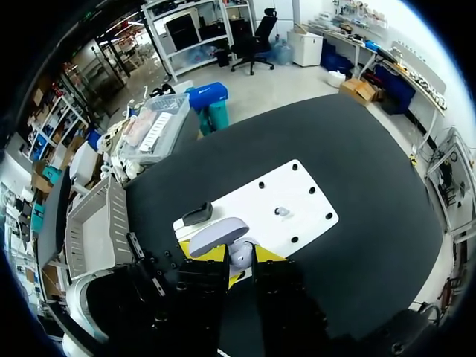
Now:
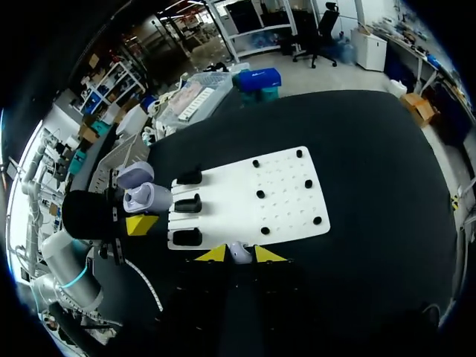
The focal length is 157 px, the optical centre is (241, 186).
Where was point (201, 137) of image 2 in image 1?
[187, 169]
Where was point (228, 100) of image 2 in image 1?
[188, 123]
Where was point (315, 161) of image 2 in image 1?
[309, 169]
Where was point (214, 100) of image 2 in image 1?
[175, 125]
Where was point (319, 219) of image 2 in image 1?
[330, 214]
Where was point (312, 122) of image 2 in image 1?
[293, 136]
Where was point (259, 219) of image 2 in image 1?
[284, 232]
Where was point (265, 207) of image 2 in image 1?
[286, 220]
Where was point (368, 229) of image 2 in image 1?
[362, 209]
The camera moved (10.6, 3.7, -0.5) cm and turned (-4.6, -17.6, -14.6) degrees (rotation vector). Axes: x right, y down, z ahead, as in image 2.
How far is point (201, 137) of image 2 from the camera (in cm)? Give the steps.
Match in image 1: (187, 169)
Lens distortion: small
With the camera's turn undone = (187, 169) rotated by (4.6, 17.6, 14.6) degrees = (244, 151)
Parallax in x = 244 - 201 = 43 px
Pixels from centre = 244 - 241 = 3 px
Depth = (focal length · move right - pixels from centre · move ahead) / parallax = (157 · 10.6 - 3 · (-0.5)) / 43 = (1664.2 - (-1.5)) / 43 = 1665.7 / 43 = 38.7 cm
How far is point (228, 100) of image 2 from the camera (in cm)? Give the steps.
Match in image 1: (188, 123)
Lens distortion: too large to triangulate
Depth by eye ≈ 67.5 cm
